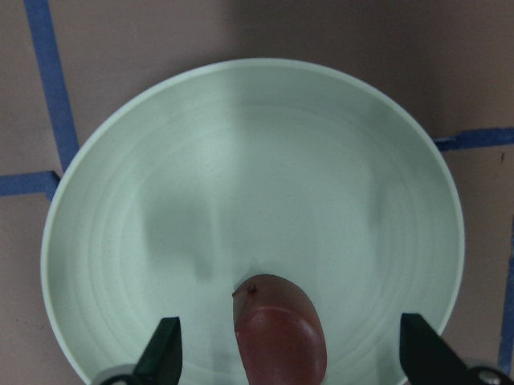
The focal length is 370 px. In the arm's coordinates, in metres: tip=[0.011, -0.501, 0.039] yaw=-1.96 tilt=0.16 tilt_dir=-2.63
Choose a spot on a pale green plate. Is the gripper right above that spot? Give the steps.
Pale green plate: at (243, 168)
Going straight down, the gripper lands at: (286, 321)
Error right in the image ≈ -0.013 m
Error up in the image ≈ 0.064 m
Image right, in the arm's axes = (cos(yaw), sin(yaw)) = (cos(-1.96), sin(-1.96)) = (-0.379, -0.925)
Image up, in the arm's axes = (-sin(yaw), cos(yaw)) = (0.925, -0.379)
Move = error right × image right + error up × image up = -0.013 × (-0.379, -0.925) + 0.064 × (0.925, -0.379) = (0.064, -0.012) m
New position = tip + move = (0.011, -0.501) + (0.064, -0.012) = (0.075, -0.513) m
Distance to move = √(0.064² + (-0.012)²) = 0.065 m
Lined up (within 0.02 m)? 0.065 ≥ 0.02, so no
